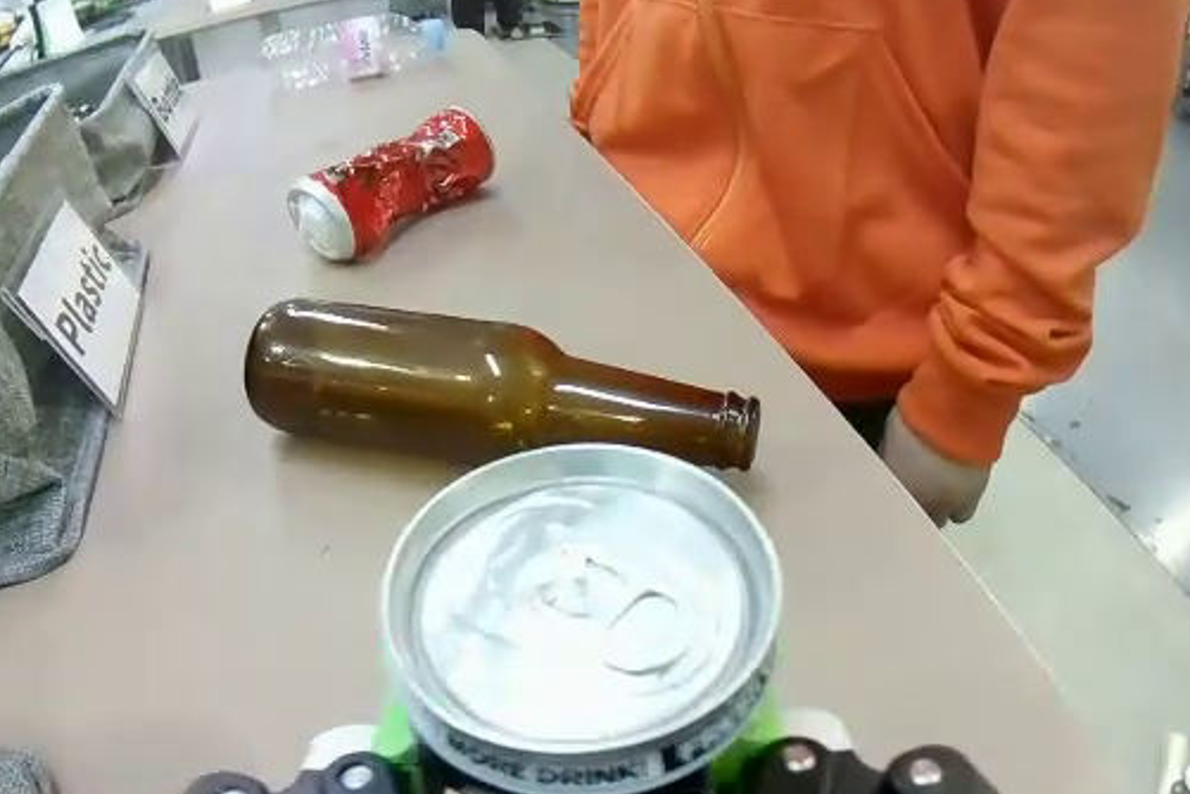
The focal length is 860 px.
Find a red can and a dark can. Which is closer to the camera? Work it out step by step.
Red can: pixel (390, 184), depth ≈ 46.2 cm
Dark can: pixel (580, 616), depth ≈ 10.4 cm
Comparison: 10.4 < 46.2
Answer: dark can
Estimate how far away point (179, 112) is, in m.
0.664
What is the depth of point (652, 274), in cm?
42.9
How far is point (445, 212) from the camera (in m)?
0.500
